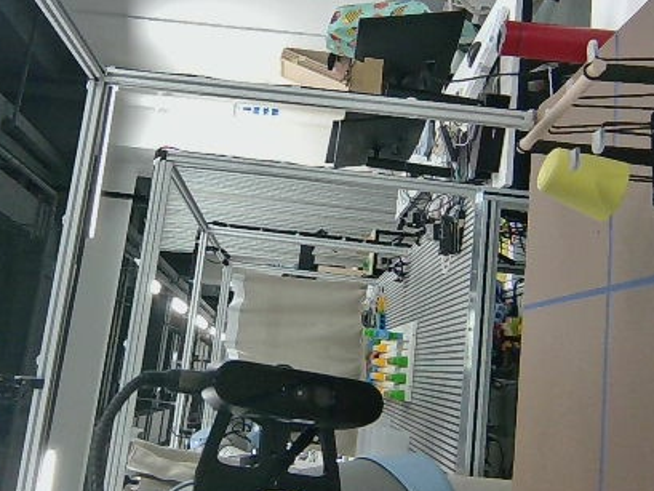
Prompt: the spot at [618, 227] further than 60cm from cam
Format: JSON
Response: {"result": true}

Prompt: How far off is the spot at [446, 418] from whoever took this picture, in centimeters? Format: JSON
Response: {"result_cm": 226.5}

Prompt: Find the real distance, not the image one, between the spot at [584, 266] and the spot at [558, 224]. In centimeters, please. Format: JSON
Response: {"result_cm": 15.5}

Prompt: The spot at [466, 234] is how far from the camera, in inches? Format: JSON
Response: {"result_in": 89.1}

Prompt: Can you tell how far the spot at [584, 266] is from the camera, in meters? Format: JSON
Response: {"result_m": 1.213}

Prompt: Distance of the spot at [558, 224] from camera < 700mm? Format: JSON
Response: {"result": false}

